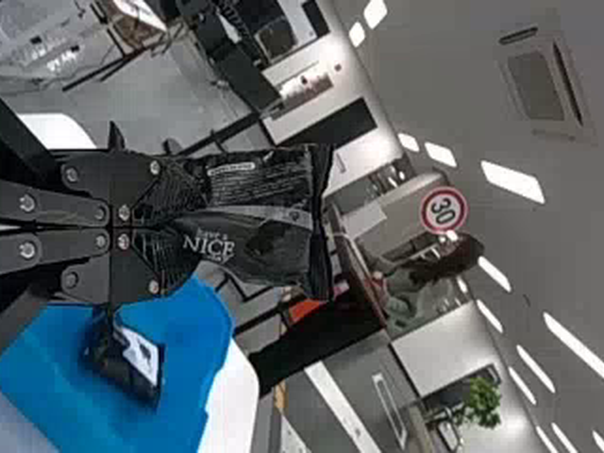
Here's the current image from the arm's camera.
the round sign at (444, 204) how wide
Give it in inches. ~16.2 in.
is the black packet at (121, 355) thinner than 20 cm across Yes.
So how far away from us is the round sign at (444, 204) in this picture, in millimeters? ~3808 mm.
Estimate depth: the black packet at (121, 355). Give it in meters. ~0.427 m.
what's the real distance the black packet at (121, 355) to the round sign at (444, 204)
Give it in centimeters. ~362.4 cm.
